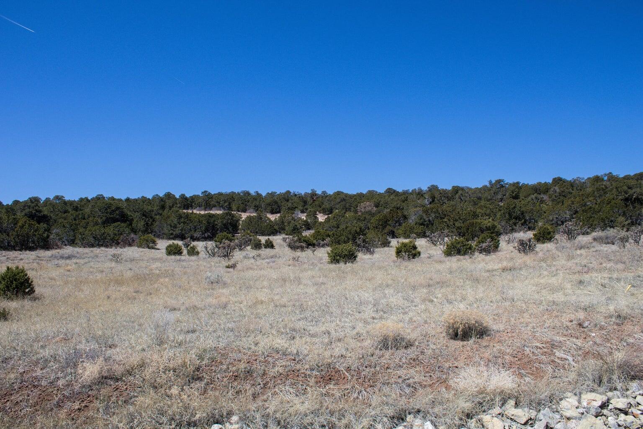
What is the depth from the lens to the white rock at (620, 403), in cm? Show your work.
Edges: (609, 401), (630, 406)
Real size across the view ≈ 23.5 cm
Apparent size = √((630 - 609)² + (406 - 401)²) = 22 px
Focal length ≈ 360 px
Depth = focal length × real size / apparent size = 360 × 23.5 / 22 = 384.5 cm
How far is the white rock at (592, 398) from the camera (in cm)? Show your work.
Edges: (580, 399), (607, 400)
Real size across the view ≈ 29.7 cm
Apparent size = √((607 - 580)² + (400 - 399)²) = 27 px
Depth = focal length × real size / apparent size = 360 × 29.7 / 27 = 396.0 cm
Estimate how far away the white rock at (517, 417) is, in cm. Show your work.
Edges: (504, 414), (531, 416)
Real size across the view ≈ 29.1 cm
Apparent size = √((531 - 504)² + (416 - 414)²) = 27 px
Depth = focal length × real size / apparent size = 360 × 29.1 / 27 = 388.0 cm
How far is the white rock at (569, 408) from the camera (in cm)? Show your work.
Edges: (559, 405), (578, 405)
Real size across the view ≈ 21.5 cm
Apparent size = 578 - 559 = 19 px
Depth = focal length × real size / apparent size = 360 × 21.5 / 19 = 407.4 cm
